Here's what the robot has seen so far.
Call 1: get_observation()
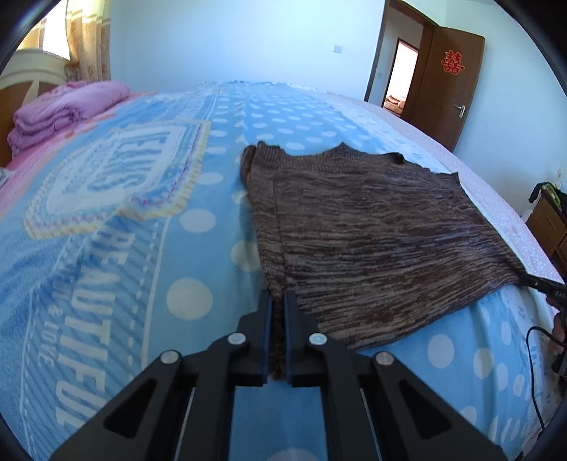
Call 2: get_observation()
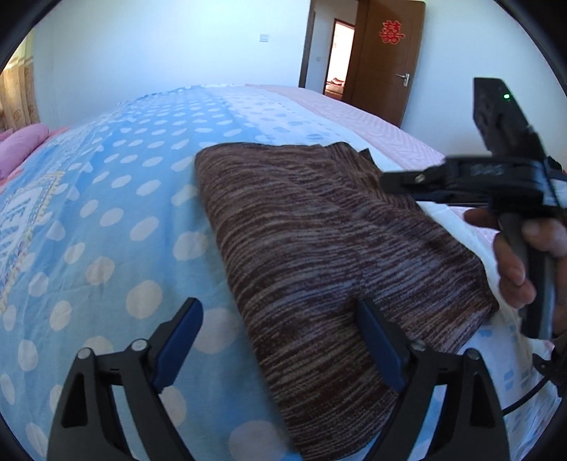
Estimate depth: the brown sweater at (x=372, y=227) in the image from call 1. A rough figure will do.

Along the camera's viewing axis, the brown sweater at (x=372, y=227) in the image from call 1 is 0.18 meters out.

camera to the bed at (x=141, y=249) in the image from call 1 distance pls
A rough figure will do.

The distance between the camera and the bed at (x=141, y=249) in the image from call 1 comes out to 0.15 meters.

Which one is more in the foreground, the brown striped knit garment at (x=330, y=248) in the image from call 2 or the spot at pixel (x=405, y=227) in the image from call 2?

Looking at the brown striped knit garment at (x=330, y=248) in the image from call 2 and the spot at pixel (x=405, y=227) in the image from call 2, what sits nearer the lens is the brown striped knit garment at (x=330, y=248) in the image from call 2.

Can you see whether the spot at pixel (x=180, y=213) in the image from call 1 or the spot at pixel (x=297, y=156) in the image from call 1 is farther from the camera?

Between the spot at pixel (x=180, y=213) in the image from call 1 and the spot at pixel (x=297, y=156) in the image from call 1, the more distant from the lens is the spot at pixel (x=297, y=156) in the image from call 1.

